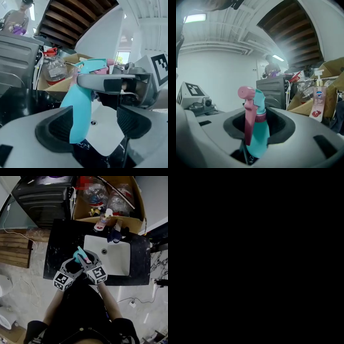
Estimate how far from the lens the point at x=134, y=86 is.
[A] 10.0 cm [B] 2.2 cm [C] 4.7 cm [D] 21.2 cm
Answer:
A
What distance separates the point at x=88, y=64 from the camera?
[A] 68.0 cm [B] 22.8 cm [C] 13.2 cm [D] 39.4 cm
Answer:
C
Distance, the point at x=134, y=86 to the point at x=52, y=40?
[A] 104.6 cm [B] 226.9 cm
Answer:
B
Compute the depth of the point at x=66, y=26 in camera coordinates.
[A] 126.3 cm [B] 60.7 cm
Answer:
A
